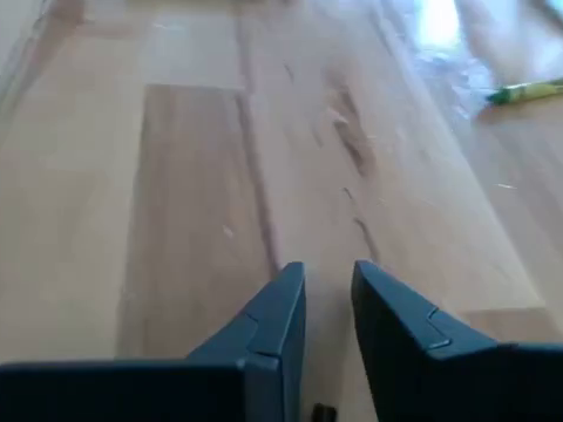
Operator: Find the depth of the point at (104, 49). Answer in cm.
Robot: 16.8 cm
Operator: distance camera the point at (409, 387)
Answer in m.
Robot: 0.063 m
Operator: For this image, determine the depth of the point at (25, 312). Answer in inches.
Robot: 3.8 in
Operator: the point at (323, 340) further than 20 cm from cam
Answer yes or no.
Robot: no
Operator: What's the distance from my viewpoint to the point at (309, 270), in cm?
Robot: 11.7 cm
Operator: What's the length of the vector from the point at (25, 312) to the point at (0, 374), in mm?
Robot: 73 mm
